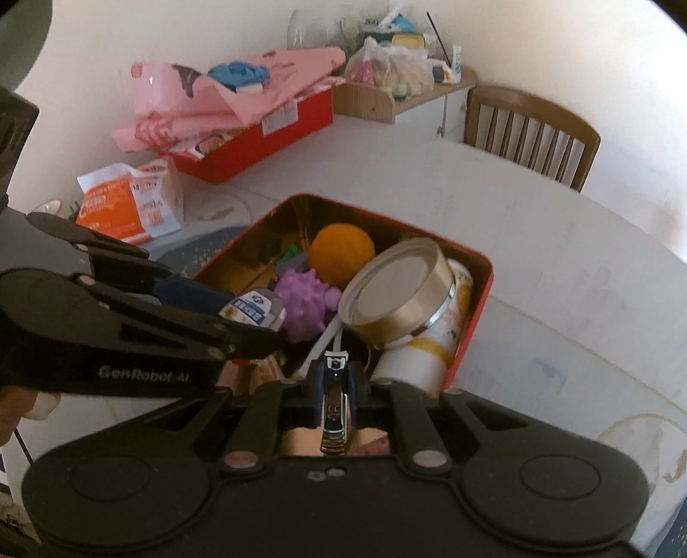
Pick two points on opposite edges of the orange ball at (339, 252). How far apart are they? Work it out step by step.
Actual size ~ 4.4 cm
Edges: (318, 232), (359, 271)
Size in pixels = sqrt((359 - 318)**2 + (271 - 232)**2) = 57 px
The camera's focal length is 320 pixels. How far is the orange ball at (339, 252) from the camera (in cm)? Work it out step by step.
Depth = focal length * actual size / size in pixels = 320 * 4.4 / 57 = 24.7 cm
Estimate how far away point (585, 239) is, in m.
0.309
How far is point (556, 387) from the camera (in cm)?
20.0
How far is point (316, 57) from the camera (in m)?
0.442
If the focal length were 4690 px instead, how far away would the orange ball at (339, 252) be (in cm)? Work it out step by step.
Depth = focal length * actual size / size in pixels = 4690 * 4.4 / 57 = 362.0 cm
